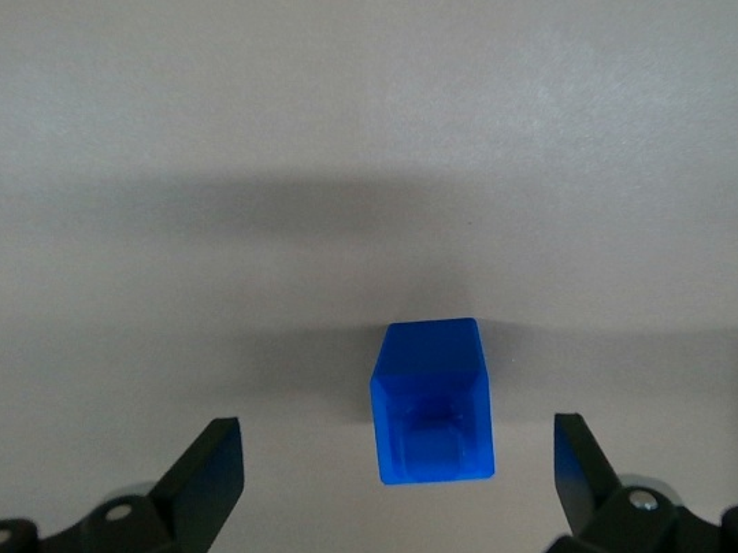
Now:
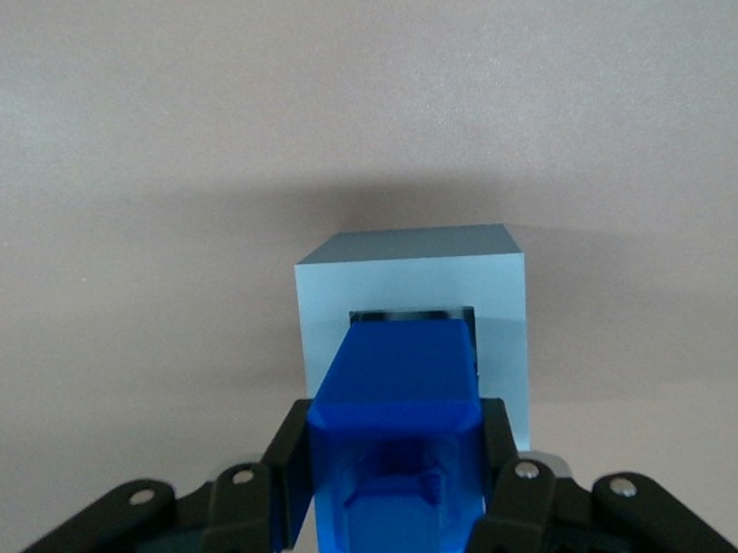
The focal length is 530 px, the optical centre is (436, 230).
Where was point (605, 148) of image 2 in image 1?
out of view
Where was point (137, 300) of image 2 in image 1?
[572, 394]
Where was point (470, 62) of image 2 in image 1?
out of view
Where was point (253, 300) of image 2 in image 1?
[698, 398]
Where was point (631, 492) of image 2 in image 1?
on the gripper
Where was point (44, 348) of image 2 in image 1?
hidden
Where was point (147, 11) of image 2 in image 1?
[635, 93]
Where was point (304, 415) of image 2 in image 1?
on the gripper
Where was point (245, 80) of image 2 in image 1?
[729, 170]
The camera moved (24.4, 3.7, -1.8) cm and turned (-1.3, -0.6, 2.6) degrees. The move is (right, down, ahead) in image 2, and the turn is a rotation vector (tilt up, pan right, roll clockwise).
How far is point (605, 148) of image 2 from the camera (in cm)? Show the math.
Match in image 1: out of view, so can't triangulate
Depth ≈ 27.5 cm
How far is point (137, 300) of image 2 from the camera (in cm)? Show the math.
Match in image 1: (572, 394)
Lens distortion: small
With the camera's turn undone = (572, 394) rotated by (1.3, 0.6, -2.6) degrees = (584, 375)
Shift in x = 584 − 137 = 447 px
Pixels from centre = 584 − 436 = 148 px
Depth = (focal length × move right − pixels from centre × move ahead) ÷ shift = (530 × 24.4 − 148 × (-1.8)) ÷ 447 = (12932 − (-266.4)) ÷ 447 = 13198.4 ÷ 447 = 29.5 cm
